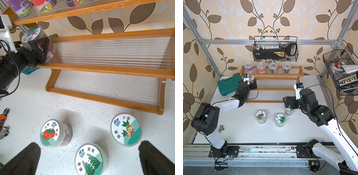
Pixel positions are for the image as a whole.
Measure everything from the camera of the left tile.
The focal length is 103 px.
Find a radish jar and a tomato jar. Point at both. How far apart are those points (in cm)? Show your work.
Radish jar: at (125, 129), depth ~ 27.7 cm
Tomato jar: at (50, 133), depth ~ 34.3 cm
Difference across the image ~ 23.1 cm
Depth difference = 34.3 - 27.7 = 6.6 cm
Straight-line distance = sqrt(difference across the image**2 + depth difference**2) = sqrt(23.1**2 + 6.6**2) = 24.0 cm
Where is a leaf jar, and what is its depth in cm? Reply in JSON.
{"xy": [88, 162], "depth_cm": 27.2}
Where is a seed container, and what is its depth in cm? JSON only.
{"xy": [31, 35], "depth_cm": 34.5}
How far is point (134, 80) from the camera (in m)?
0.42
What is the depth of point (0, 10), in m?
0.62
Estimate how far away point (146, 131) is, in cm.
33.0
